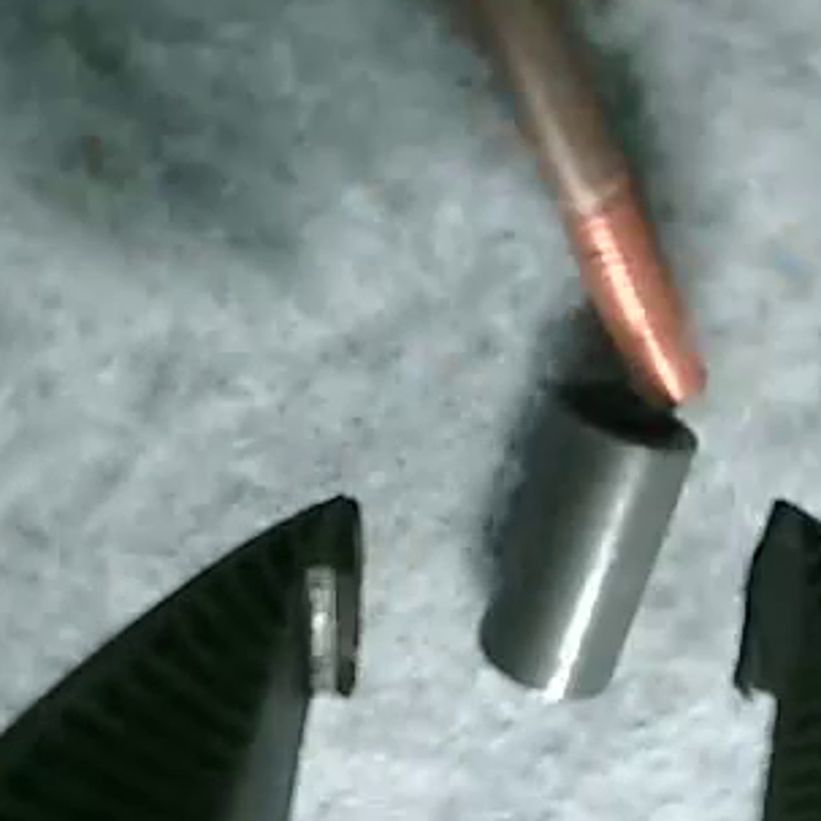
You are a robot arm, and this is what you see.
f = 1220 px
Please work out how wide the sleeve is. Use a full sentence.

The sleeve measures 2.0 cm across.

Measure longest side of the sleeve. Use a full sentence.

At full length, the sleeve measures close to 3.8 cm.

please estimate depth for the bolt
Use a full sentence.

In this image, the depth of the bolt is roughly 13.4 cm.

